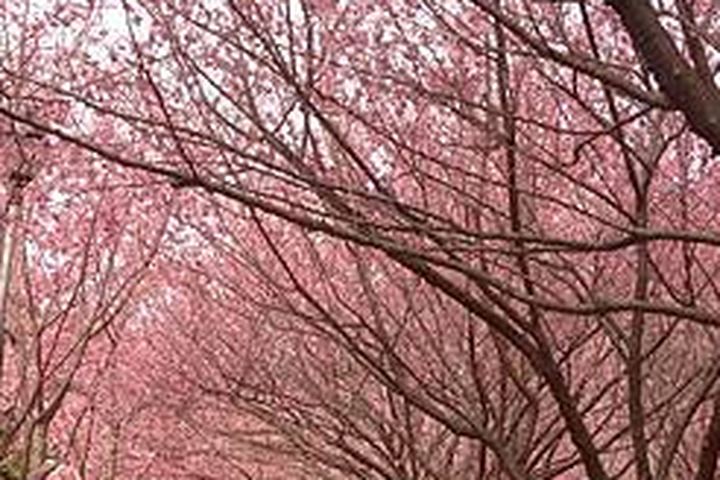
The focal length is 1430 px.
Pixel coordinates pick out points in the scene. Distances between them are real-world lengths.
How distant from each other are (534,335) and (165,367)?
12997 millimetres

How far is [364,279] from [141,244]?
493 cm

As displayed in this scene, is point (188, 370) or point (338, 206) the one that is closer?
point (338, 206)

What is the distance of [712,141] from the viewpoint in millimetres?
4453

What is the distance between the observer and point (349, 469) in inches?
611

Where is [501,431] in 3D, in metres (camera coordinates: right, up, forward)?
(1.23, -1.66, 12.28)

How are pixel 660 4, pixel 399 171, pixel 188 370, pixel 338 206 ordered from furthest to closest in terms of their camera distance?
pixel 188 370, pixel 399 171, pixel 660 4, pixel 338 206

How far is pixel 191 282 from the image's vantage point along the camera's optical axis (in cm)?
1750

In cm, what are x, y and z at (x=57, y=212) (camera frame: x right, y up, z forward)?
(-337, 30, 1597)

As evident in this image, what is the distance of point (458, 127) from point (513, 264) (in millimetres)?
2474

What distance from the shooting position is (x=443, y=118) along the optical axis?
39.9 ft

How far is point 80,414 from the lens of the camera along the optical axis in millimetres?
24218

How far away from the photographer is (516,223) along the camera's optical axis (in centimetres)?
798

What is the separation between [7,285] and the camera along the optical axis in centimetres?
1298

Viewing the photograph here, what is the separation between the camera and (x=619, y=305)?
14.9 ft

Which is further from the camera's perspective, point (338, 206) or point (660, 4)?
point (660, 4)

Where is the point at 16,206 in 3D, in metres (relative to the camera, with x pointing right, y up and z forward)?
(-3.09, 0.30, 12.92)

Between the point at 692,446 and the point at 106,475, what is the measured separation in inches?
403

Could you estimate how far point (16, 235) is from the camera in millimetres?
13253

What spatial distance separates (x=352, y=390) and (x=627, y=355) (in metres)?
7.15

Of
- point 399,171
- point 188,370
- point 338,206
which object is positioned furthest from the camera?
point 188,370

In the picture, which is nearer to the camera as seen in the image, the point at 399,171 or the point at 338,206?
the point at 338,206

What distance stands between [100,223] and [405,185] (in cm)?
406
